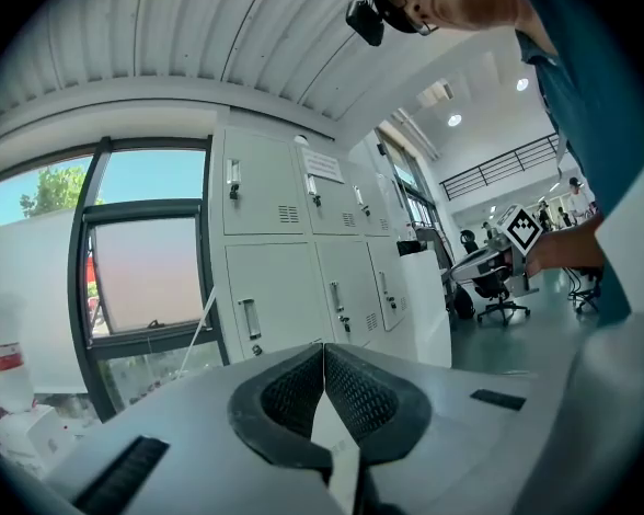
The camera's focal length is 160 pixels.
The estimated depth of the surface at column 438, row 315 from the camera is 1.06 metres.
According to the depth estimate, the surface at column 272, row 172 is 0.56 metres from the camera.
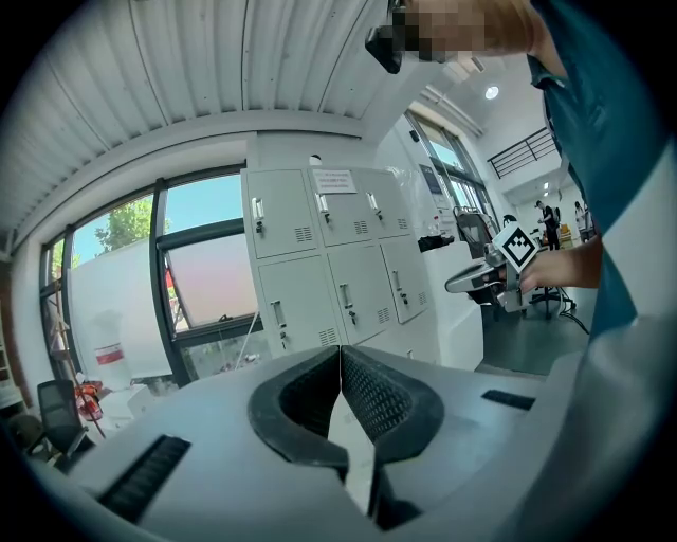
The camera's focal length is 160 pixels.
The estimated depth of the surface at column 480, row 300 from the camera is 0.27 metres.
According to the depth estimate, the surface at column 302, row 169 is 0.74 metres from the camera.
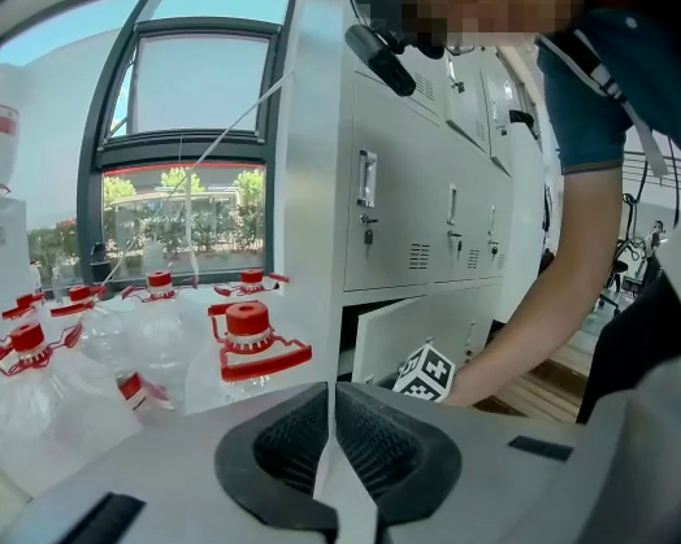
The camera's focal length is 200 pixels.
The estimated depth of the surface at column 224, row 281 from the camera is 0.99 metres.
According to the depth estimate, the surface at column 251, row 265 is 1.09 metres from the camera.
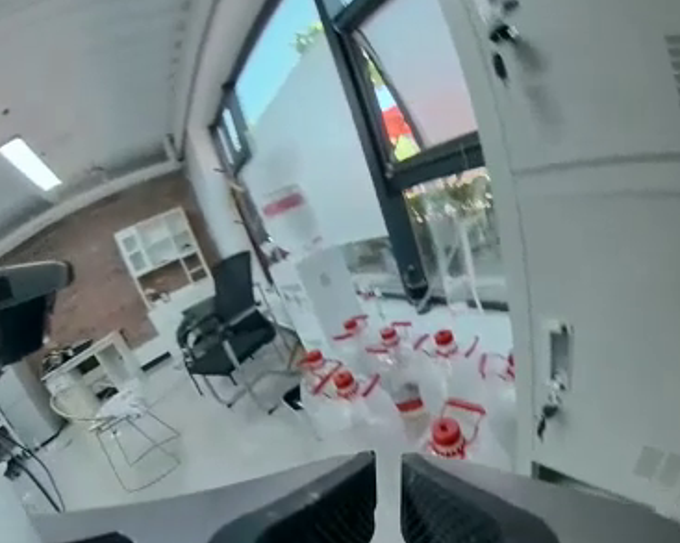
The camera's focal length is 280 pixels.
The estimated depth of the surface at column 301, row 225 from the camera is 1.44 metres.
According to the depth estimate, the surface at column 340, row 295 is 1.49 metres from the camera.
